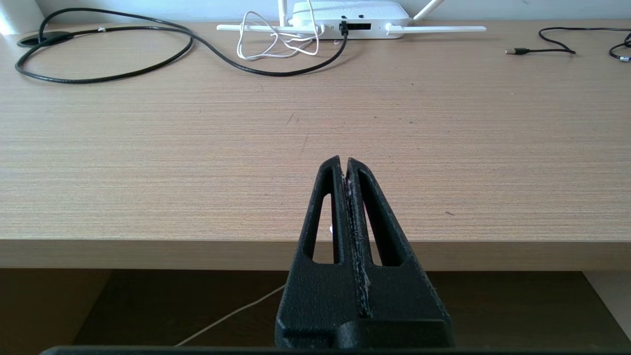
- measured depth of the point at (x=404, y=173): 11.2in.
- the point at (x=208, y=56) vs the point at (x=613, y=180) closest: The point at (x=613, y=180).
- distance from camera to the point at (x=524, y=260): 9.7in.
